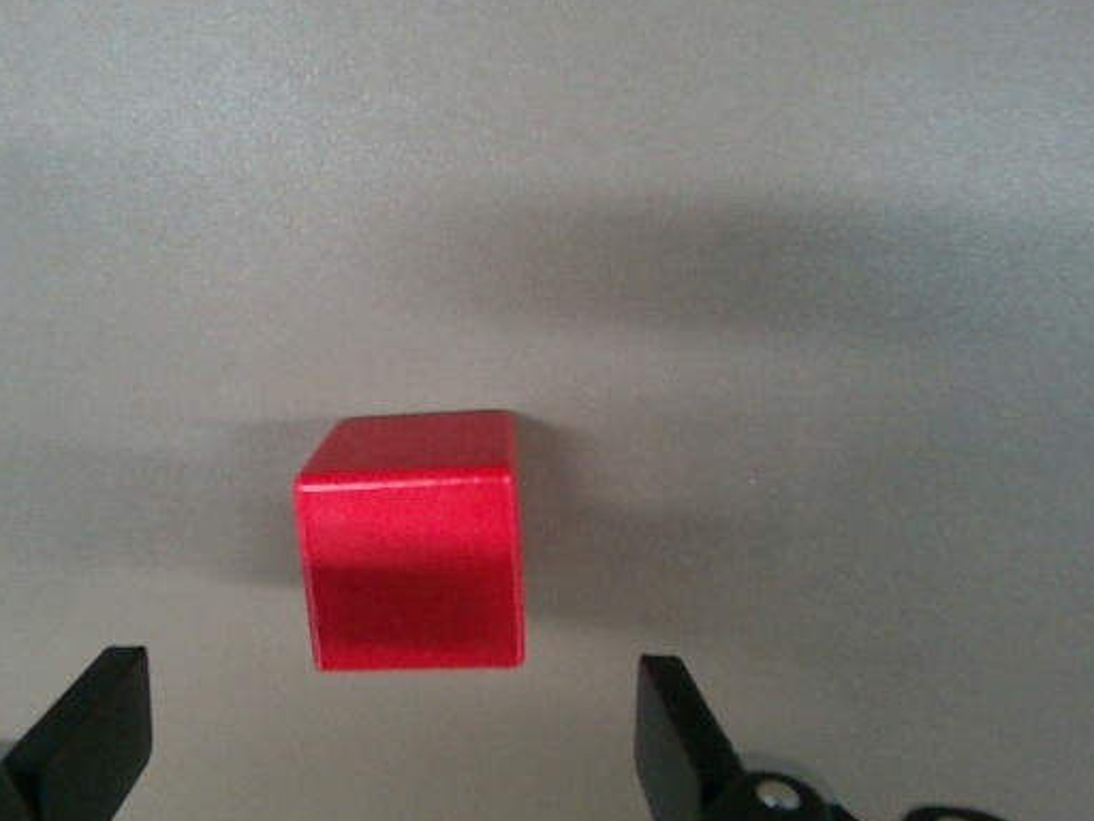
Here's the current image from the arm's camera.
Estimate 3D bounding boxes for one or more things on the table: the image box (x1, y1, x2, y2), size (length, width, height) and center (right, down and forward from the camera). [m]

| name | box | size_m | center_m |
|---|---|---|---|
| red cube | [295, 410, 523, 669] | [0.052, 0.050, 0.048] | [-0.032, 0.030, 0.212] |

